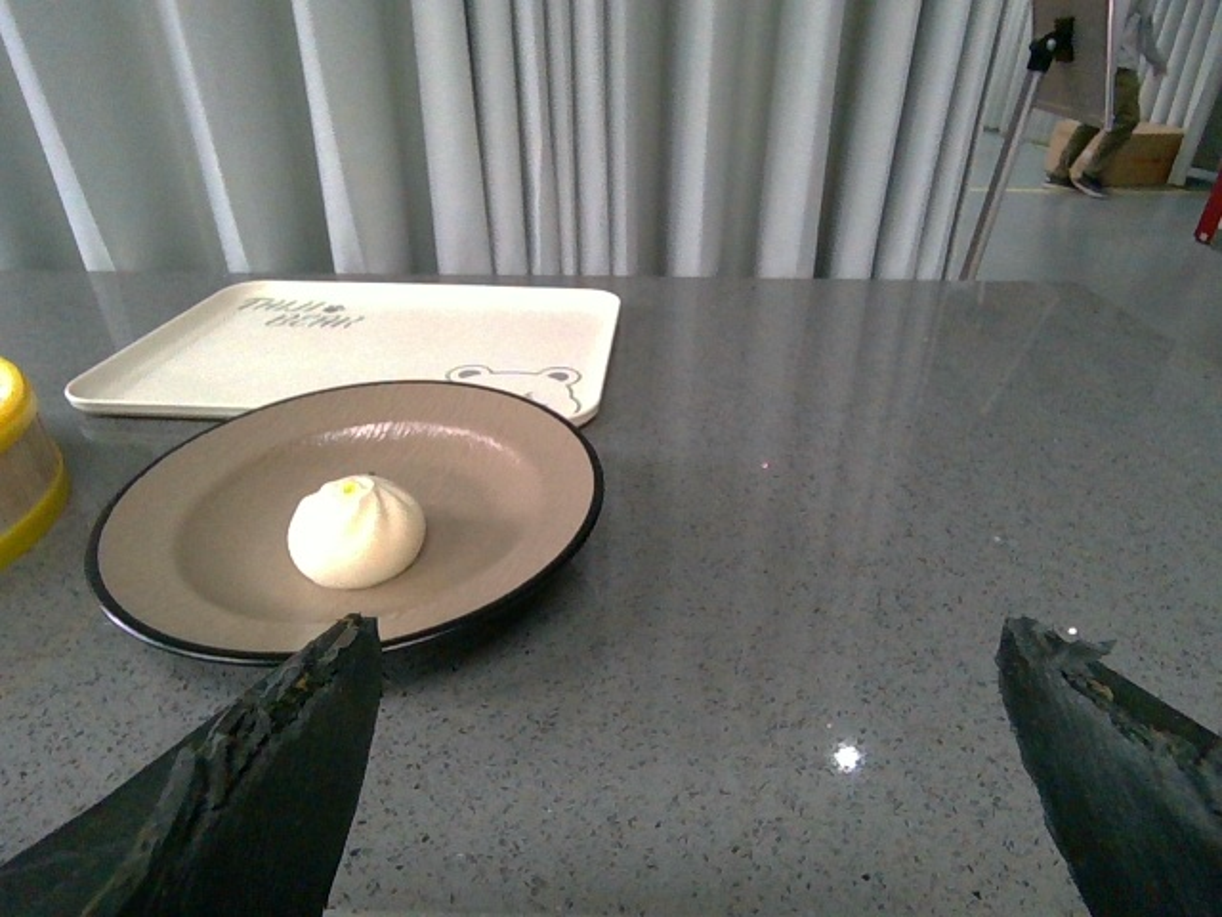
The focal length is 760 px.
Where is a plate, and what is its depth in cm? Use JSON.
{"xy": [210, 554], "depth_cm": 33.7}
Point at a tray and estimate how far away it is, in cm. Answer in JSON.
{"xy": [380, 335], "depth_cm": 64.1}
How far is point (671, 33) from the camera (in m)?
0.695
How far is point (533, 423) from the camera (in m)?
0.413
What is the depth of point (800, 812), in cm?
25.6
